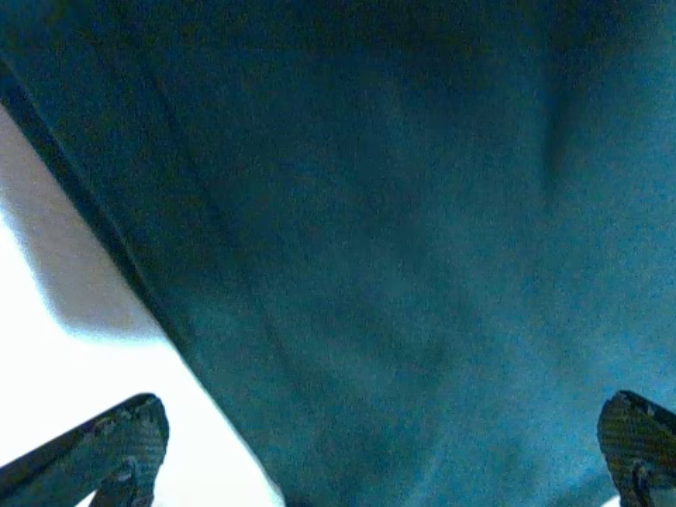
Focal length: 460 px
If you stretched a string from the surface at (338,333) straight to the surface at (389,475), how long would it be? A rough figure will do. Write numbers in words.
Seven centimetres.
If you stretched a string from the surface at (204,92) straight to the surface at (583,316), how long would it be? A rough figure will do. Write numbers in words.
Fourteen centimetres.
If you stretched a string from the surface at (154,417) straight to the surface at (203,220), how long would it be? A rough figure will do. Write numbers in words.
Four centimetres.
Depth to the surface at (531,444), please. A rough figure will do. Write numbers in words.
Eighteen centimetres.
Which is nearer to us in this shot, the surface at (204,92) or the surface at (583,316)?
The surface at (204,92).
From where this photo was taken, how far away is the surface at (203,220)? A rough figure will do. Write numbers in words.
Eleven centimetres.
